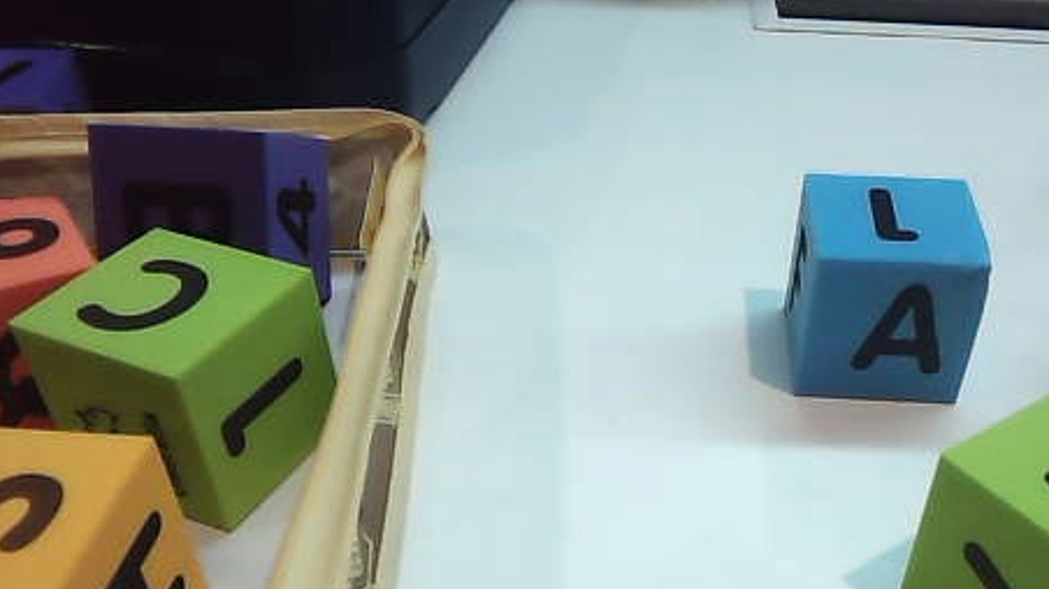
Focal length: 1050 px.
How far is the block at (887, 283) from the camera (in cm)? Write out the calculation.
Physical size ≈ 6.9 cm
Edge pixels: (881, 399), (893, 176)
Apparent size = √((893 − 881)² + (399 − 176)²) = 223 px
Distance from the camera = focal length × physical size / apparent size = 1050 × 6.9 / 223 = 32.5 cm
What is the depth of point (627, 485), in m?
0.293
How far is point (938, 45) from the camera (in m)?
0.556
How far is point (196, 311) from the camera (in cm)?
25.8
